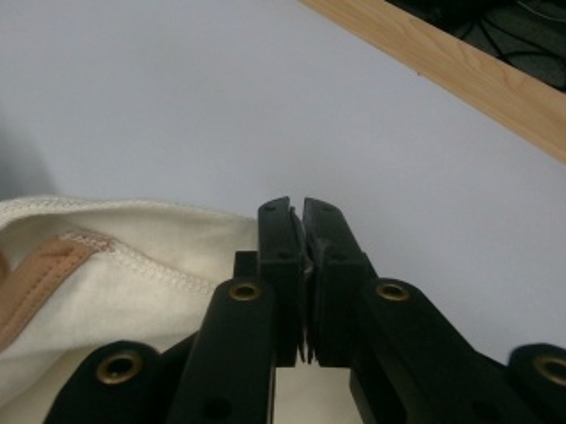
How much distance lies between the point at (336, 359) and the point at (280, 124), point to point in cm? Round it. Just the number.
Answer:
21
between the point at (460, 151) and the point at (444, 262) which is further from camera
Answer:
point at (460, 151)
Identify the one closer to the camera: the point at (377, 136) or the point at (175, 18).
Answer:
point at (377, 136)
Estimate how far the point at (480, 329) lies from the point at (444, 262) in the physical scene. Answer in cm. Round it. Just the number.
Answer:
4
Guess how far the point at (336, 359) is from the lens. Answer in cm. Round it. Just the number.
Answer:
8
Does the camera see the point at (480, 329) from a shorter distance than the point at (280, 124)? Answer yes or no.
Answer:
yes
If I drew a straight line from the point at (175, 18) to the point at (460, 151), how long would it be in cm? Round it. Just the number.
Answer:
28
